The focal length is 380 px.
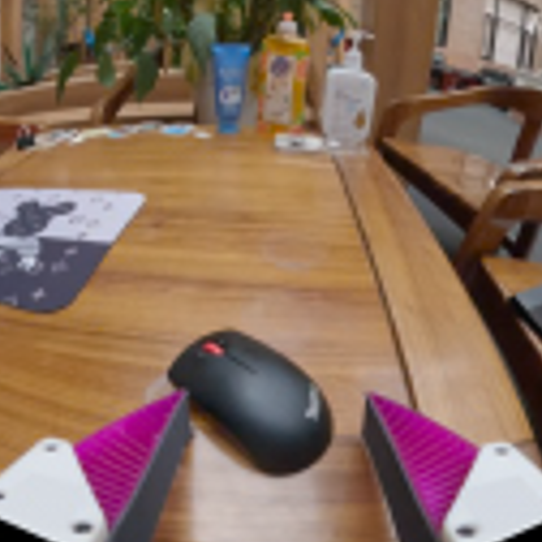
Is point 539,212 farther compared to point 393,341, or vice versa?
point 539,212

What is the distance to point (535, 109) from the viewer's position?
1.06 m

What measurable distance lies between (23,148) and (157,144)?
27.6 centimetres

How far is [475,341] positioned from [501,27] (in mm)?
7492

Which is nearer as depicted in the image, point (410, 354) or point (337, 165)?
point (410, 354)

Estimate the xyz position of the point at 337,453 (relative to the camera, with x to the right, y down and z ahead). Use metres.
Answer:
(0.036, 0.099, 0.185)

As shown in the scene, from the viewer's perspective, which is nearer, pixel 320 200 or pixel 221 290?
pixel 221 290

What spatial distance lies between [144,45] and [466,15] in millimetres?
6532

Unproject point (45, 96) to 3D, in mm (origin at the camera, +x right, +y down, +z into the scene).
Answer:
(-1484, -1126, 1933)

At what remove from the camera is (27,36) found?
153.32 inches

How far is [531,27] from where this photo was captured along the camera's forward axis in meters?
4.58

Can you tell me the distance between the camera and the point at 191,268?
0.31 metres

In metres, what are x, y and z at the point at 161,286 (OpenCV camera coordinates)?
(-0.087, 0.012, 0.290)

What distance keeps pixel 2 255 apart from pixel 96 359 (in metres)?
0.19

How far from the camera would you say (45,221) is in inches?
13.99

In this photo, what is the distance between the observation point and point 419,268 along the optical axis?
12.98 inches

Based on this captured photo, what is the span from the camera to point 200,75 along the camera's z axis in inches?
36.63

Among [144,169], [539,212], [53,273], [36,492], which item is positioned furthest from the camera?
[539,212]

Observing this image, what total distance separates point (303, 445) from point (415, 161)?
3.643ft

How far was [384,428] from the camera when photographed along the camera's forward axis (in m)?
0.13

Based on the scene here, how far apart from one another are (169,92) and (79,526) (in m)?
2.22

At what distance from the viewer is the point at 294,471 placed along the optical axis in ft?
0.57

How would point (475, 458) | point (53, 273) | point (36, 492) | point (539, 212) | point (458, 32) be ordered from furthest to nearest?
point (458, 32), point (539, 212), point (53, 273), point (475, 458), point (36, 492)
